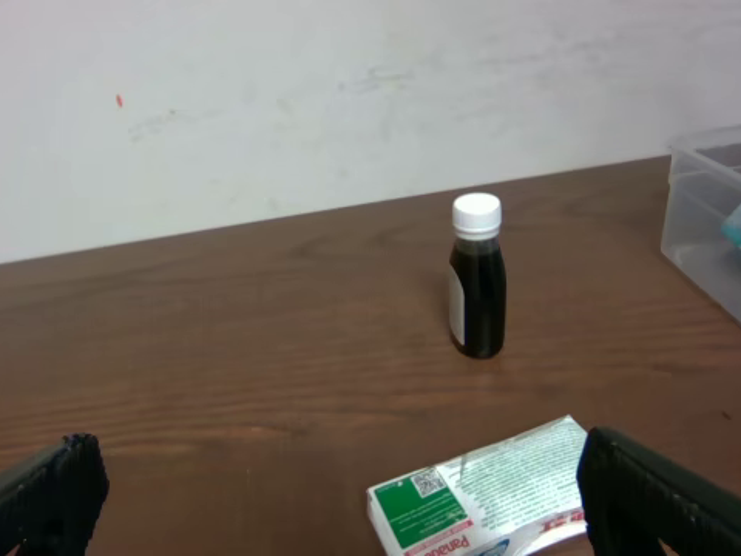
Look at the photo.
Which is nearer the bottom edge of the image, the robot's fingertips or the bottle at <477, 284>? The robot's fingertips are closer to the bottom edge than the bottle at <477, 284>.
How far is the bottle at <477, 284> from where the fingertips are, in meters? About 0.255 m from the bottle at <477, 284>.
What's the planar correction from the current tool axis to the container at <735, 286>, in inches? The gripper should go 11.3 in right and 3.4 in down.
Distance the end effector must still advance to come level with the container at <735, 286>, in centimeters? That'd be 24.2 cm.
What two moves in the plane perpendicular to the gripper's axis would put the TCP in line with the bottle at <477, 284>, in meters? The alignment correction needed for the bottle at <477, 284> in the gripper's own frame is 0.098 m right and 0.076 m down.
